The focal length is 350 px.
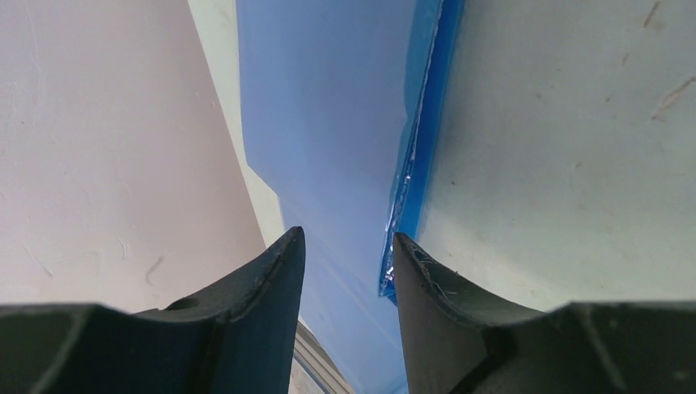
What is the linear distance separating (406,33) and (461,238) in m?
0.088

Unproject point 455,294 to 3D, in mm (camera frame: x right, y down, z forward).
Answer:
(24, 22, 82)

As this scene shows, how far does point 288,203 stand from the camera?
0.901ft

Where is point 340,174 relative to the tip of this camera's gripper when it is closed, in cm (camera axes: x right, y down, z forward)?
(-0.4, -3.1, 5.1)

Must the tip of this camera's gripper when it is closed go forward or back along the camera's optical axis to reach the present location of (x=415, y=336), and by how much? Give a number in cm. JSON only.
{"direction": "back", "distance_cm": 6.3}

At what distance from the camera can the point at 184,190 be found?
0.420 meters

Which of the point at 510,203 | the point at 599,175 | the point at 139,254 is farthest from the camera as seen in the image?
the point at 139,254

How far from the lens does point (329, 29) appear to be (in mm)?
165

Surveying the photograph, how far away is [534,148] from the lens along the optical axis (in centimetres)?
11.4

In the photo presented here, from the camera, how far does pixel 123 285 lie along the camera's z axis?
399mm

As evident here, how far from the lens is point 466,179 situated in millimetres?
141

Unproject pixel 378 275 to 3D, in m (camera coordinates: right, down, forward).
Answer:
(0.017, 0.044, 0.202)

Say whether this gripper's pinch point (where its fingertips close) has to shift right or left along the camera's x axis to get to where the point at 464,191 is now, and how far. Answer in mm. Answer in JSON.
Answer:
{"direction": "right", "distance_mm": 48}

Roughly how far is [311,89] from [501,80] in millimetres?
107

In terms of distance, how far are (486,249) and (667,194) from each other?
65 mm

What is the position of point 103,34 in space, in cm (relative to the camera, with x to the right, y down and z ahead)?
(-24.6, -16.2, 34.7)

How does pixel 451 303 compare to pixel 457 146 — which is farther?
pixel 457 146

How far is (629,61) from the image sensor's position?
3.42 inches

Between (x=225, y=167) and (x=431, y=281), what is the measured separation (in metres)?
0.401

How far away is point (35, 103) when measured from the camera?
12.85 inches

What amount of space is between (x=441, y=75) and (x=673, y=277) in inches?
3.68

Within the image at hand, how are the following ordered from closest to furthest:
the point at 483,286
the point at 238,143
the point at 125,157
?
1. the point at 483,286
2. the point at 238,143
3. the point at 125,157

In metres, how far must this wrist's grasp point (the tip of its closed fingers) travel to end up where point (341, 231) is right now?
0.076

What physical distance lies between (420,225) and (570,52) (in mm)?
98

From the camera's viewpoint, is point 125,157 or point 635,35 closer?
point 635,35

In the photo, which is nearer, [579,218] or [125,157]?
[579,218]

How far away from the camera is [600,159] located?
0.100 meters
